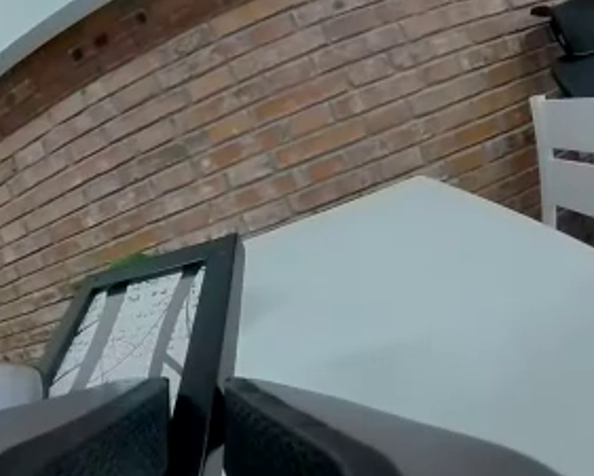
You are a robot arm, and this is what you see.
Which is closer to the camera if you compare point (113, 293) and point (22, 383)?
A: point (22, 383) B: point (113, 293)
A: point (22, 383)
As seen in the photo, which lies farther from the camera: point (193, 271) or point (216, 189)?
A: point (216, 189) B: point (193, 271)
A: point (216, 189)
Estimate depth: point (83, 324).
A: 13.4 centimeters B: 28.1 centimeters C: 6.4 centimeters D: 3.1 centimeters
A: 13.4 centimeters
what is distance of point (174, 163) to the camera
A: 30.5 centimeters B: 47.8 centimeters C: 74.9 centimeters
C: 74.9 centimeters
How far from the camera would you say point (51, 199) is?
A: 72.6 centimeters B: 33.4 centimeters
A: 72.6 centimeters
